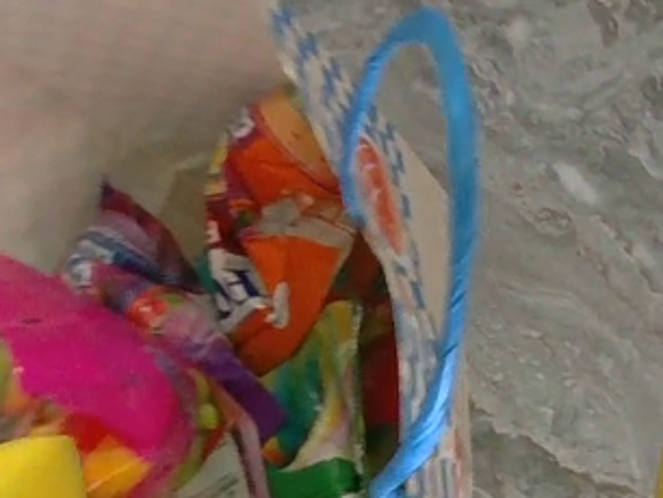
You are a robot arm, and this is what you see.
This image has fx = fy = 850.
### What depth does the camera see the spot at <518, 434> at? Roughly is fine. Reply in plain English.
Somewhere near 45 cm.

### Which one is closer to the lens, the spot at <16, 256> or the spot at <570, 245>, in this image? Reply in plain English.
That's the spot at <16, 256>.

### how about the spot at <529, 332>, is it farther than 24 cm from the camera
True or false?
True

### For the spot at <594, 351> and the spot at <7, 98>, whose distance to the camera is larger? Reply in plain English.
The spot at <594, 351>.

### need distance the spot at <594, 351> to the spot at <659, 247>
Roughly is fine. Reply in plain English.
Close to 7 cm.

### How far does the spot at <570, 245> sit from the spot at <518, 434>? Roughly is fine. Reply in plain English.
They're about 11 cm apart.

